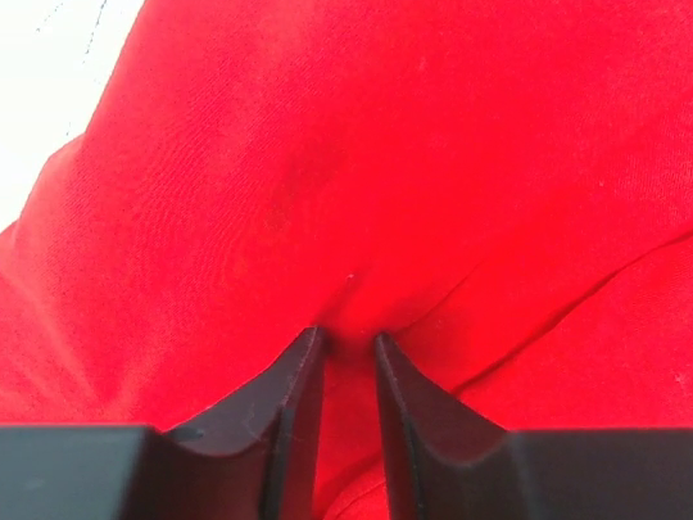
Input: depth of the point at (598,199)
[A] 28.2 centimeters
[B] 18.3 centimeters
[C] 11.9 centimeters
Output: C
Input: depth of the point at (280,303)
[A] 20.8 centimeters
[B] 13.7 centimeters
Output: B
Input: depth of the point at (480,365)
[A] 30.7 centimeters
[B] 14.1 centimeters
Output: B
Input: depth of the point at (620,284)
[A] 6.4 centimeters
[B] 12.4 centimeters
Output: B
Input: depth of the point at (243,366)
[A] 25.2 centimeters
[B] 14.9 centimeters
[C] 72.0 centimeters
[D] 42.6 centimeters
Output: B
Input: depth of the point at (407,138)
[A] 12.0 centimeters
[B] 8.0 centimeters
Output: A
